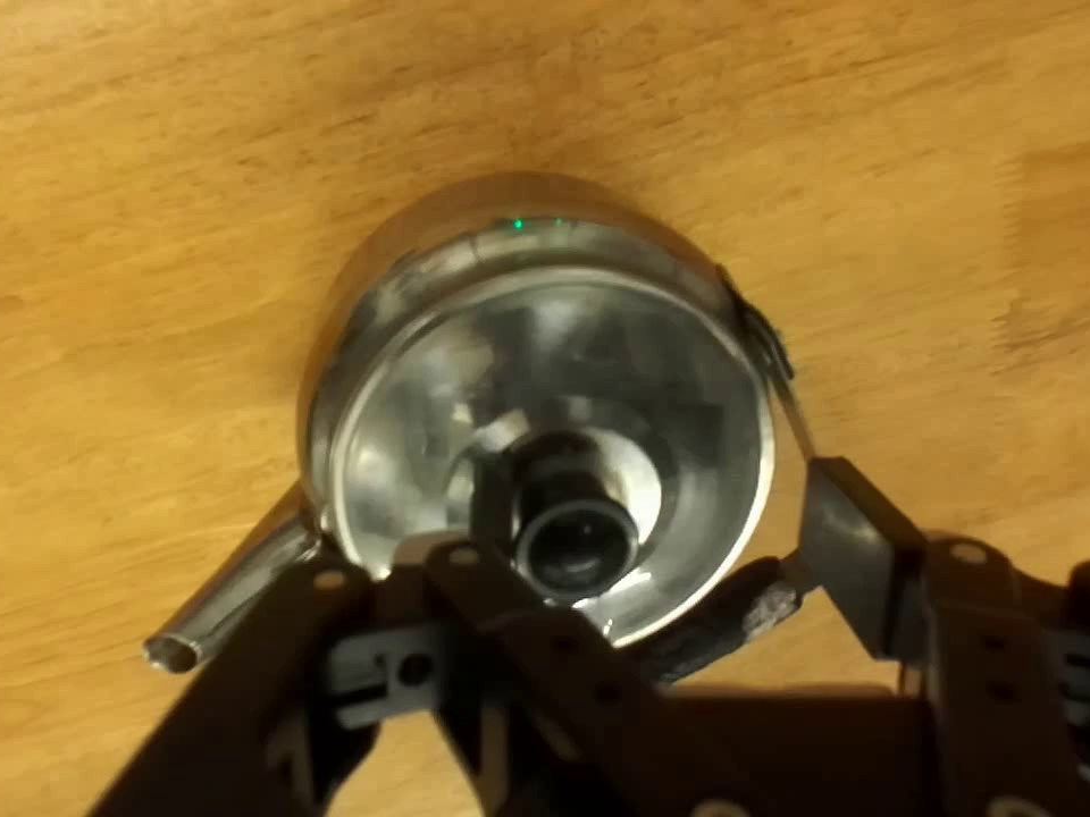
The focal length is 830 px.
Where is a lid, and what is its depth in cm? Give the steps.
Position in the image: (555, 418)
Edges: (358, 383), (764, 500)
Apparent span = sqrt((764 - 358)^2 + (500 - 383)^2) = 423 px
True span ≈ 8.9 cm
Depth = focal length * true span / apparent span = 830 * 8.9 / 423 = 17.5 cm
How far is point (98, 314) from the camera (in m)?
0.226
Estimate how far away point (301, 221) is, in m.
0.222
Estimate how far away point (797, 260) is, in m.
0.245
